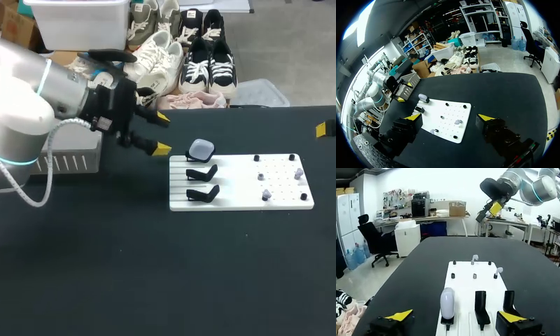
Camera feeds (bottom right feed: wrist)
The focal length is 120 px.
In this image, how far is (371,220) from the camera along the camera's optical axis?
292.0 cm

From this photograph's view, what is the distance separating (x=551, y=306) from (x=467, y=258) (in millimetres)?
343

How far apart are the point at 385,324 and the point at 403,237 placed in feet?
7.478

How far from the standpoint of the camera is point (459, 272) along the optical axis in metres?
0.340

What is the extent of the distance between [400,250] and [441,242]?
1.878m

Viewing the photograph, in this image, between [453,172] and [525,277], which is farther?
[453,172]

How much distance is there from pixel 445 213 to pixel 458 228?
0.687 meters

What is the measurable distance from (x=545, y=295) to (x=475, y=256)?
9.93 inches

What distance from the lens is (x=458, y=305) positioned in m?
0.221

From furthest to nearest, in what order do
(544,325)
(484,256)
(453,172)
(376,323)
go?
1. (453,172)
2. (484,256)
3. (544,325)
4. (376,323)

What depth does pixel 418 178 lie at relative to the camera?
108.13 inches

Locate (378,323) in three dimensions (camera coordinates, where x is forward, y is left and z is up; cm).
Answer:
(6.2, 5.3, -4.9)

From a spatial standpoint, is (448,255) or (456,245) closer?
(448,255)

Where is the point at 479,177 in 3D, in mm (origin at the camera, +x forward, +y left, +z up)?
(2568, -771, 2027)

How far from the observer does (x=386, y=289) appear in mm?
290

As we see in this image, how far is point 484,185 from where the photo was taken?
0.346 m

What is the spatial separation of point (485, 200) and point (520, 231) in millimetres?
1312

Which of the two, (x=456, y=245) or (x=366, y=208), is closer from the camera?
(x=456, y=245)

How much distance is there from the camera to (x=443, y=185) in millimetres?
2755

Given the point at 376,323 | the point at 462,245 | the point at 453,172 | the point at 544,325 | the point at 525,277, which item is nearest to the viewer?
the point at 376,323

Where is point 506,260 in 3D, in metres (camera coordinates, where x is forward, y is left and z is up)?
(0.421, -0.234, -0.030)

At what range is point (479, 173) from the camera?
252.8 cm

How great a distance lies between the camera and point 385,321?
0.067 m
